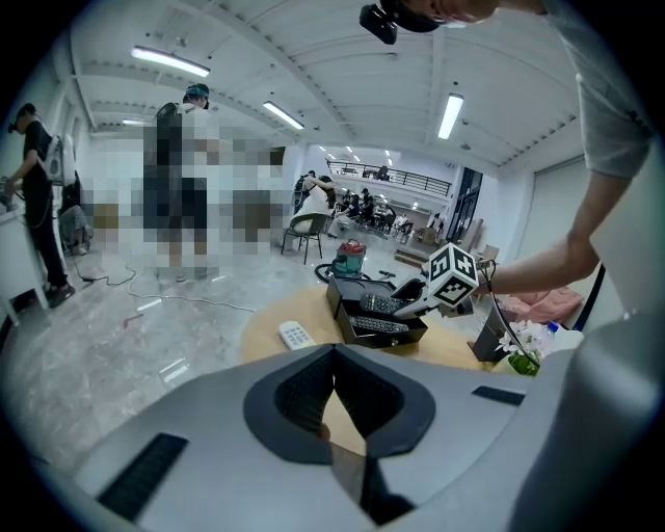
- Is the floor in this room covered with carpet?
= No, the floor is smooth and shiny.
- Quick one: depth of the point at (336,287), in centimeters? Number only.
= 47.6
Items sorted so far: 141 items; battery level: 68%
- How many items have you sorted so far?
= 141 items
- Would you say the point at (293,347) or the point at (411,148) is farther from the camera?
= point at (411,148)
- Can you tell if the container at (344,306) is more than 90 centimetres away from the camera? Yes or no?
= no
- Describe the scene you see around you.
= You are looking at a round wooden table holding a white remote, an open black box with dark remotes in it, and some flowers. A person on the right is reaching over the table with a device that has black-and-white markers on it. Behind the table is a large bright room with a shiny floor, ceiling lights, and several other people standing or sitting.
